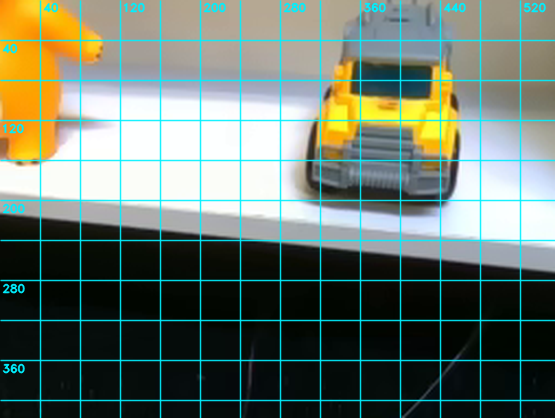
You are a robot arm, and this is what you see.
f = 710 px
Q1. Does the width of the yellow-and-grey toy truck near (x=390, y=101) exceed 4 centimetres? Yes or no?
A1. yes

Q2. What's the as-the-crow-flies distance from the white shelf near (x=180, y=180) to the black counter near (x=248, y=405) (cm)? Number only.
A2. 11.1

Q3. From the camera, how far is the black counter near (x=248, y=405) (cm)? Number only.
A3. 33.5

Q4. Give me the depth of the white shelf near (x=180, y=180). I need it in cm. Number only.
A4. 33.4

